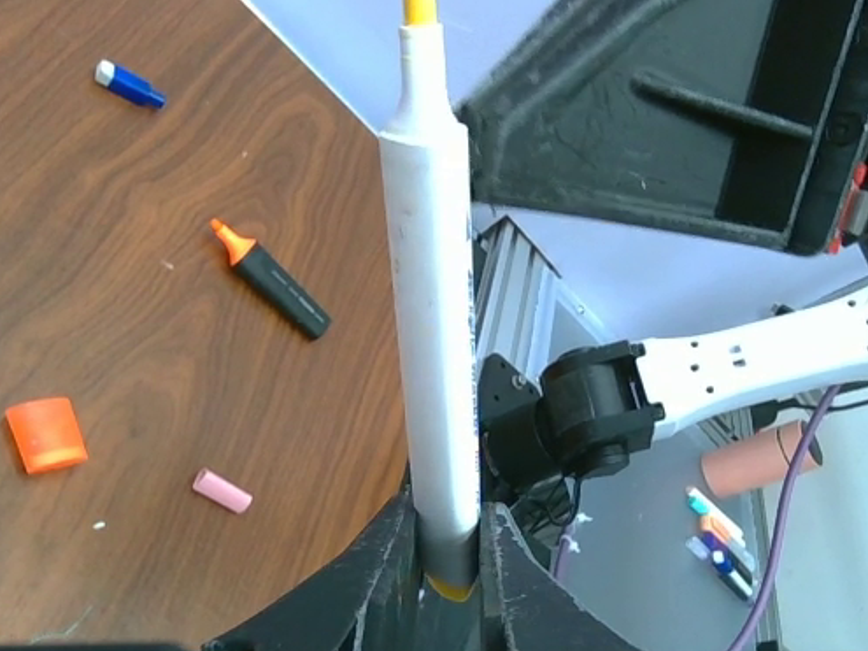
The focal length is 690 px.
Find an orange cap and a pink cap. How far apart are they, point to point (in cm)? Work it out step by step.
Orange cap: pixel (44, 427), depth ≈ 31.1 cm
Pink cap: pixel (207, 485), depth ≈ 36.7 cm
Difference across the image ≈ 6.2 cm
Depth difference = 36.7 − 31.1 = 5.6 cm
Distance = √(difference across the image² + depth difference²) = √(6.2² + 5.6²) = 8.4 cm
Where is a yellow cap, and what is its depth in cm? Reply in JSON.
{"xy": [414, 6], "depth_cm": 8.8}
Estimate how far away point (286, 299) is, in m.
0.454
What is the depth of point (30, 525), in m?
0.304
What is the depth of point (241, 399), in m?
0.413
